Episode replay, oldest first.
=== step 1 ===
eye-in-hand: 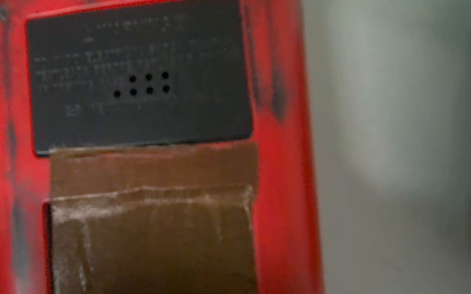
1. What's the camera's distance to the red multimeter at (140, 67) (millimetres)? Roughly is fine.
73
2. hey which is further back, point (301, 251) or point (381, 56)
point (381, 56)
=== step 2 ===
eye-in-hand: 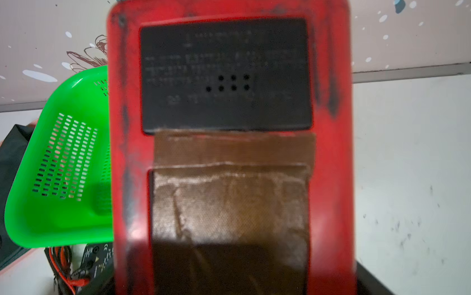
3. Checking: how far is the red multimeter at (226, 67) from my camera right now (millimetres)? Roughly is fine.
60
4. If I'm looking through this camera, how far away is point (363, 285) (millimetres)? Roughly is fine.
68
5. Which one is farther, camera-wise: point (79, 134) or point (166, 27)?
point (79, 134)
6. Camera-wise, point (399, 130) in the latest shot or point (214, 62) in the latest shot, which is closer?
point (214, 62) in the latest shot
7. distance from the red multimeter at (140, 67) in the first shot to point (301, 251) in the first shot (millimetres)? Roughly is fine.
55
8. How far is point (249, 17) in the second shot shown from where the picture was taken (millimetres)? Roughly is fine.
60
